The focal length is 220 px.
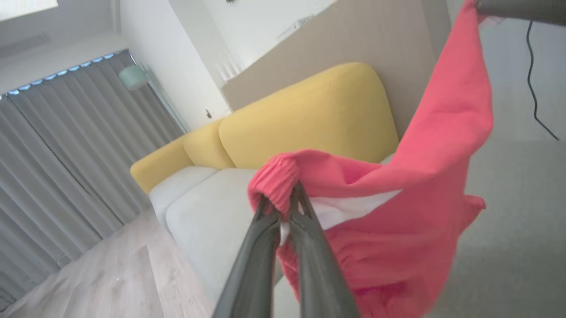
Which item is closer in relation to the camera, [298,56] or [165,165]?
[298,56]

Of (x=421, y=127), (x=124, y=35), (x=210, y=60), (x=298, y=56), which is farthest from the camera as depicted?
(x=124, y=35)

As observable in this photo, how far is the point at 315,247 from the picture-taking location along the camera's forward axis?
68 millimetres

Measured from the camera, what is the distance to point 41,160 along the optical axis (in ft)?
8.203

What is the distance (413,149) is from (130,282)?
2.010 metres

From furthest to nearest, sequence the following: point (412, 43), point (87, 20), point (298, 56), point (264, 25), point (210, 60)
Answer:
point (87, 20), point (210, 60), point (264, 25), point (298, 56), point (412, 43)

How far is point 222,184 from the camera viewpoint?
125.3 cm

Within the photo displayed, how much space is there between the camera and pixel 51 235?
8.367ft

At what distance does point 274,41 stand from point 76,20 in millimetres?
2634

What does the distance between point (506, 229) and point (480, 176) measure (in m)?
0.157

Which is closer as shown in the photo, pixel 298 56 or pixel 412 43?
pixel 412 43

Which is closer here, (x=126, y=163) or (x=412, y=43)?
(x=412, y=43)

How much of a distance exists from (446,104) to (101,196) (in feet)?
12.425

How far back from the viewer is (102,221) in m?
2.869

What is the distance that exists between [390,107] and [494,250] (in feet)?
2.270

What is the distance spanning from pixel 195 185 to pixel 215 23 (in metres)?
1.355

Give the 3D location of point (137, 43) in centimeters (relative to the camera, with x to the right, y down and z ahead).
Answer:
(-180.3, -155.3, 259.4)

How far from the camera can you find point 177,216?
1181mm

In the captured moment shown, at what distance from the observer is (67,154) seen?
265.6cm

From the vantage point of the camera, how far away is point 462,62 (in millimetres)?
160

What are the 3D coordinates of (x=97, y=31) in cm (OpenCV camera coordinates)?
(-244.9, -182.1, 270.7)

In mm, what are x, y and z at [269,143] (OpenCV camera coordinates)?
(-70, -130, 1110)

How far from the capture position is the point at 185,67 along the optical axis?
2031mm
